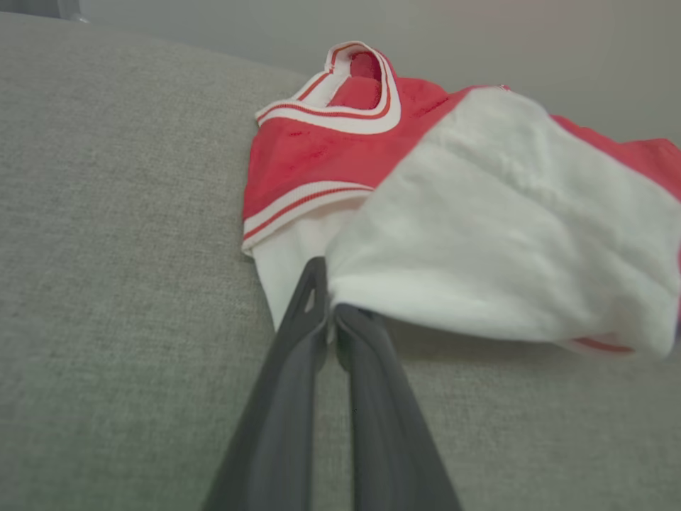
Depth of point (76, 355) from the viewer? Answer: 9.4 cm
Depth of point (259, 287) from the viewer? Answer: 12.3 cm
Depth of point (286, 252) from the viewer? Answer: 12.6 cm
Depth of point (477, 48) from the viewer? Answer: 44.4 cm
Depth of point (76, 389) from the viewer? Answer: 8.9 cm
Depth of point (35, 42) from the viewer? Answer: 18.0 cm
Depth estimate for point (242, 238), please. Answer: 13.4 cm
